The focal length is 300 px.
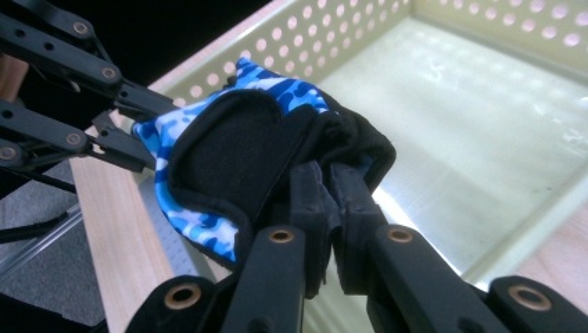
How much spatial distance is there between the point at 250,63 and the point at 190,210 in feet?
0.291

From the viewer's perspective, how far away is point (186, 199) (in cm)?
11.2

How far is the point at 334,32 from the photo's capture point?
26.4 cm

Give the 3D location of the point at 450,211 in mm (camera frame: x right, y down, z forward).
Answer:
(101, 29, 194)

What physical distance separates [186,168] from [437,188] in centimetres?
16.5

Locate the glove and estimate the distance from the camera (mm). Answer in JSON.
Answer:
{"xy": [229, 160], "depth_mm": 115}

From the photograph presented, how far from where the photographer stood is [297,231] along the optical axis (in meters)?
0.071

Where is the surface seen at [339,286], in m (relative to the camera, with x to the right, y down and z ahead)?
(0.029, 0.076, 0.190)

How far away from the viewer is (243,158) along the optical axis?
10.0 cm

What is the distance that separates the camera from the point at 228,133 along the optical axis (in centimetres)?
10.7

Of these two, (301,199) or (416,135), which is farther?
(416,135)

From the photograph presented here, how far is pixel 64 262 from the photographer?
3.659 ft

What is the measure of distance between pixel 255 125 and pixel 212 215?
0.035 meters

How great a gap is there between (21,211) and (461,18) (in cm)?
172.2

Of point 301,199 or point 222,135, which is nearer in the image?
point 301,199

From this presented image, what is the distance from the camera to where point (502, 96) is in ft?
0.742

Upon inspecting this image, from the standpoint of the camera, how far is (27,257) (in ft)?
3.860

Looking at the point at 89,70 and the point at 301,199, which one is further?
the point at 89,70
